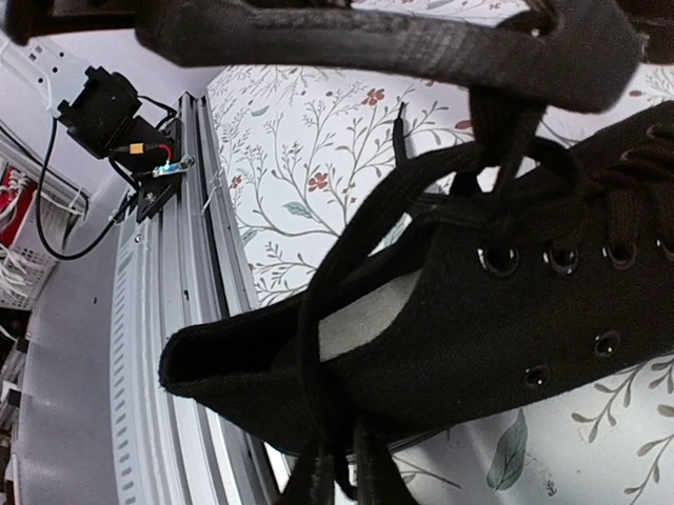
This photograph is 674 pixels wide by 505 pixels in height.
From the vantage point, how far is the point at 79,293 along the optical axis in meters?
0.39

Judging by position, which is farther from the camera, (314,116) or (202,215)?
(202,215)

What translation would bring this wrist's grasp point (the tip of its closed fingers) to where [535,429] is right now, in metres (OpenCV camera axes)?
(0.066, 0.009, 0.007)

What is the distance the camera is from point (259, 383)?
91mm

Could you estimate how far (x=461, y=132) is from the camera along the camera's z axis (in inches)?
7.10

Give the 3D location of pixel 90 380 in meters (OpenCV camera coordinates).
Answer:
(-0.237, 0.124, 0.271)

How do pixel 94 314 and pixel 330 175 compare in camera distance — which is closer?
pixel 330 175

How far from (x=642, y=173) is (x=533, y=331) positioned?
0.174 ft

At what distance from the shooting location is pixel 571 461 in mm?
88

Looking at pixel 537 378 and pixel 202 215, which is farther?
pixel 202 215

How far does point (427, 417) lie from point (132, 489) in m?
0.22

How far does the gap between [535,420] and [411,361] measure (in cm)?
6.2

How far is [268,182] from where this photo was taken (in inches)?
10.01

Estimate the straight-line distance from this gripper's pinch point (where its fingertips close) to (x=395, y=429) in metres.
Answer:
0.02

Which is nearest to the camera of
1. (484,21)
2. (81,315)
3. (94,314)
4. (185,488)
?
(185,488)

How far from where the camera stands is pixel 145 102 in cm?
53.7

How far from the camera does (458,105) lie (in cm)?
19.1

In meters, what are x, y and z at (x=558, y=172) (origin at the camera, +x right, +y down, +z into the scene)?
(0.052, -0.019, 0.072)

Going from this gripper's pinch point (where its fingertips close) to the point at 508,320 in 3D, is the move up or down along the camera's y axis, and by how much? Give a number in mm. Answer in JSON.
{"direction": "up", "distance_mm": 36}

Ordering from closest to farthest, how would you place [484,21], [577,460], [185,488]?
1. [577,460]
2. [185,488]
3. [484,21]

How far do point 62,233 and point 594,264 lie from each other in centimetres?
82.0

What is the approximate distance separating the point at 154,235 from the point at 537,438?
346 millimetres

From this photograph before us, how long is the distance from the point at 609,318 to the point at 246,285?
0.615ft

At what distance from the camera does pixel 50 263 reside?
0.54m

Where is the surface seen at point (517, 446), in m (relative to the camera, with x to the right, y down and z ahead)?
(0.062, 0.068, 0.101)

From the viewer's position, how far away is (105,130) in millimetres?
318

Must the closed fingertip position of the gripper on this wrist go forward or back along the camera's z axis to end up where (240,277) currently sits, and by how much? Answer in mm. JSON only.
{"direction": "forward", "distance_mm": 126}
